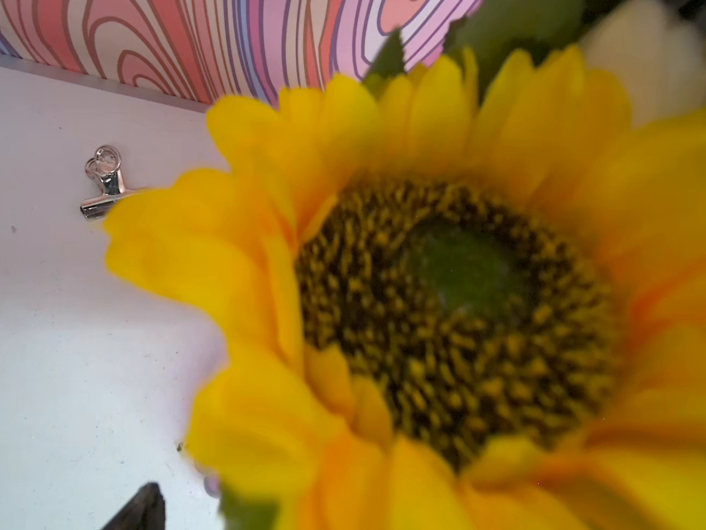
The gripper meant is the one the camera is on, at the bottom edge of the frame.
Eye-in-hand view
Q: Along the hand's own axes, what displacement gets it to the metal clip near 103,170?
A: The fingertips will meet the metal clip near 103,170 after a gripper-frame move of 18.2 cm to the left, 3.9 cm up and 28.5 cm forward.
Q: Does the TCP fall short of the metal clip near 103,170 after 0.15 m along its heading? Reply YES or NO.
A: YES
